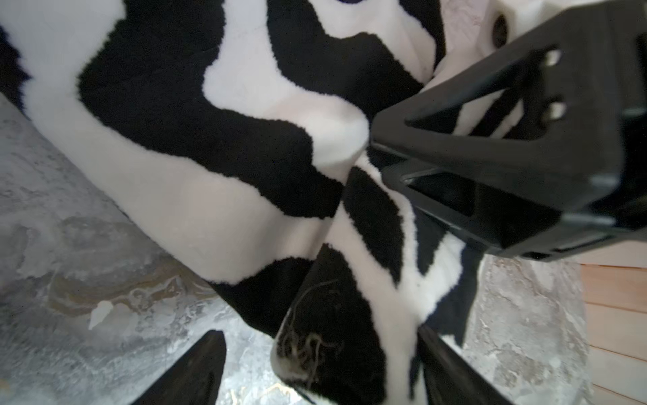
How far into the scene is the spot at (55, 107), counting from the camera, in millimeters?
Looks like 104mm.
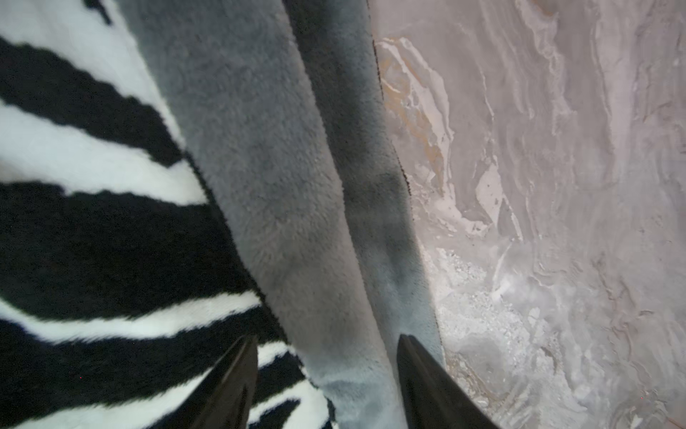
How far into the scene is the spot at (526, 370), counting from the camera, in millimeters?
Looks like 197mm.
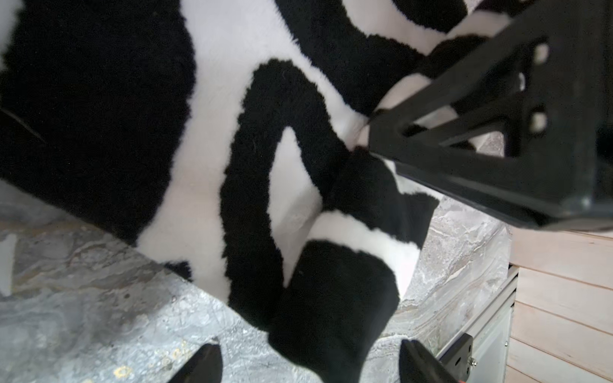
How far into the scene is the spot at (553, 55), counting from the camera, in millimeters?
Looks like 75mm.
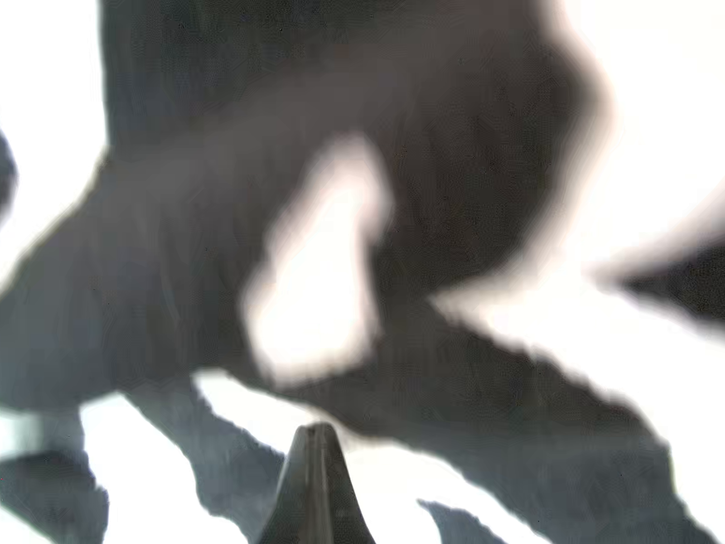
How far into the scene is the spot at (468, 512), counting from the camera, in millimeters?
Looks like 128mm.
